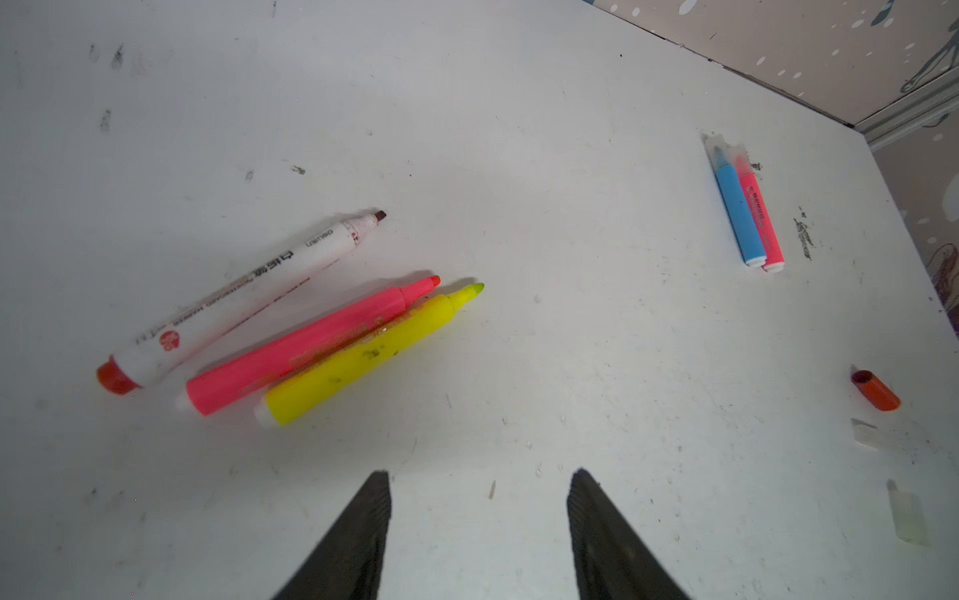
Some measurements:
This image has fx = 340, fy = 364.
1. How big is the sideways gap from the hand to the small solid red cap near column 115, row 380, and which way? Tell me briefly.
Approximately 0.132 meters left.
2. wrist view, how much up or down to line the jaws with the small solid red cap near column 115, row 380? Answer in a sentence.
Moving 0.005 meters up aligns it.
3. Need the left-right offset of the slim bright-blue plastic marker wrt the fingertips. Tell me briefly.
Maybe 0.255 meters right.
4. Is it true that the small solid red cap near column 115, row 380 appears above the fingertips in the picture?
Yes.
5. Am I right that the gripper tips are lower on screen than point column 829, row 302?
Yes.
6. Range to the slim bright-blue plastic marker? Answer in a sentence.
Its depth is about 0.318 meters.
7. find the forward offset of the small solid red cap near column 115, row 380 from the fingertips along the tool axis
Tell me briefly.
Around 0.038 meters to go.
